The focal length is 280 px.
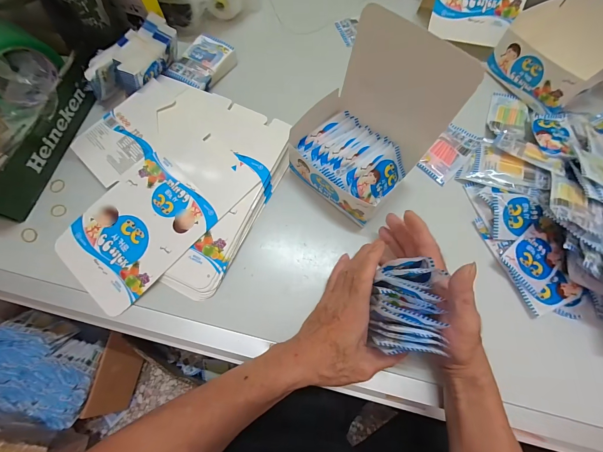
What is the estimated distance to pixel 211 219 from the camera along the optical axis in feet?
1.23

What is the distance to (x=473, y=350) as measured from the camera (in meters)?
0.27

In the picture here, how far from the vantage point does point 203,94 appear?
426mm

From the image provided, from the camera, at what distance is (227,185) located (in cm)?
38.3

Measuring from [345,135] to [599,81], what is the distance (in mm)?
407

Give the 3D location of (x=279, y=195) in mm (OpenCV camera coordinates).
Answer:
(-32, -44, 418)

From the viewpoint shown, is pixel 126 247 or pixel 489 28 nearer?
pixel 126 247

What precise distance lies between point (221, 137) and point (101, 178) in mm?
175

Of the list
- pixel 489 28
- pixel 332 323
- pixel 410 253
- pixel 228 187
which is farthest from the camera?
pixel 489 28

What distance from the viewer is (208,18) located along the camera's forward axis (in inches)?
20.07

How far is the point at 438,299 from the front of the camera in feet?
0.92

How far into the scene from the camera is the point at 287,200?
41.6 centimetres

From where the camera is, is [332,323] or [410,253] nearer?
[332,323]

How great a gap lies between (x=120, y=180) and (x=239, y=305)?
23.5cm

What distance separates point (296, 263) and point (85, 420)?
0.84 meters

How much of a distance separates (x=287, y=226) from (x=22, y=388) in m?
0.84

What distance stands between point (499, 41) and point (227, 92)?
17.89 inches

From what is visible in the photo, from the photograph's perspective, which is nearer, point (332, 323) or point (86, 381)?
point (332, 323)

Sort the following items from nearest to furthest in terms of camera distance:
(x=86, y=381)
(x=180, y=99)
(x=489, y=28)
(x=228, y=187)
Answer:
(x=228, y=187)
(x=180, y=99)
(x=489, y=28)
(x=86, y=381)

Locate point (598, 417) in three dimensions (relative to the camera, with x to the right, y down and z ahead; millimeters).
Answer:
(420, 271, 403)

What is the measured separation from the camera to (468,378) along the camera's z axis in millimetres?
288

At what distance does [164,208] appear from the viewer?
0.38 metres

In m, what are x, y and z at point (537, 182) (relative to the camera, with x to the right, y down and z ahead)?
(0.327, -0.061, 0.396)
